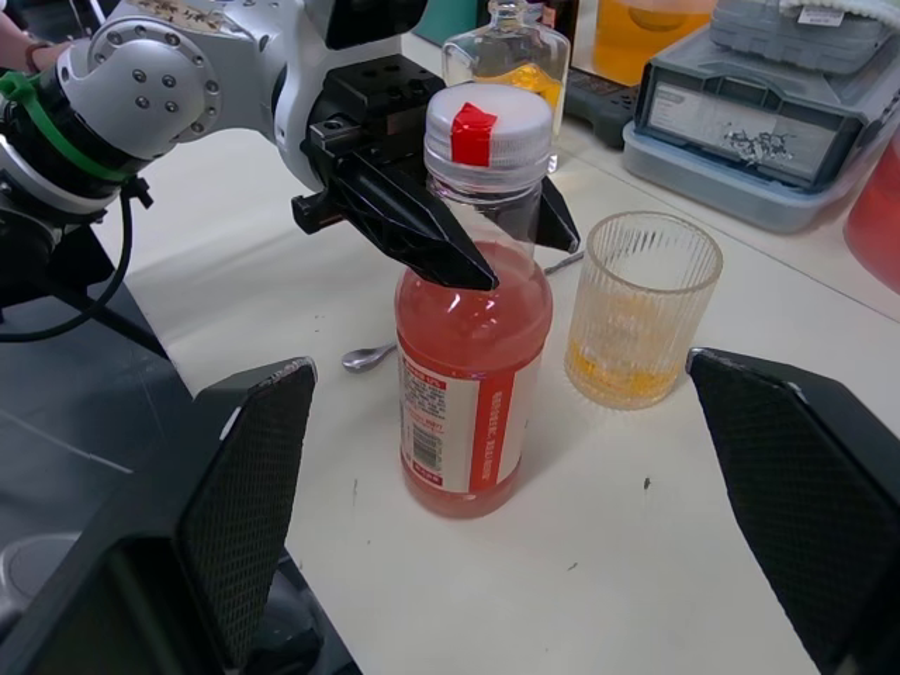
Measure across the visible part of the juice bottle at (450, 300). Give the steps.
Real size ≈ 5.6 cm
Edges: (395, 300), (550, 300)
Apparent size = 550 - 395 = 155 px
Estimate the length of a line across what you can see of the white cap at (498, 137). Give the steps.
Real size ≈ 3.5 cm
Edges: (425, 137), (550, 137)
Apparent size = 550 - 425 = 125 px
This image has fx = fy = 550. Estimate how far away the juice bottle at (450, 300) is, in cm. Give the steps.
Distance from the camera = focal length · real size / apparent size = 550 · 5.6 / 155 = 19.9 cm
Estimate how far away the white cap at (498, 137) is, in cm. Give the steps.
Distance from the camera = focal length · real size / apparent size = 550 · 3.5 / 125 = 15.4 cm
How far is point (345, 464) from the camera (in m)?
0.296
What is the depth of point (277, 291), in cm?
39.5
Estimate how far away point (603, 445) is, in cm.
30.8
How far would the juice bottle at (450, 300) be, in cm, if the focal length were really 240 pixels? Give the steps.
Distance from the camera = focal length · real size / apparent size = 240 · 5.6 / 155 = 8.7 cm
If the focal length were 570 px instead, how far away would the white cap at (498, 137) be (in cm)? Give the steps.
Distance from the camera = focal length · real size / apparent size = 570 · 3.5 / 125 = 16.0 cm
